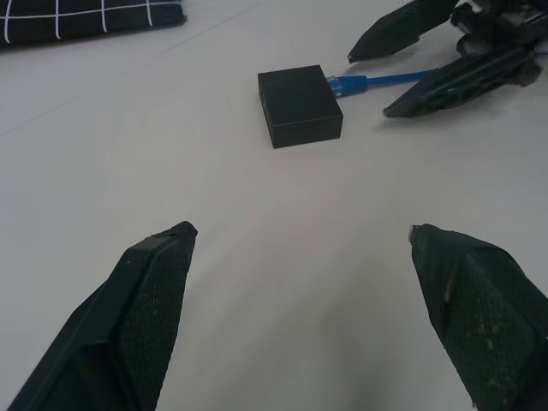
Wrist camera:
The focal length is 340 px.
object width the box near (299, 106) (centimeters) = 4.5
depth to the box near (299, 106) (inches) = 8.0
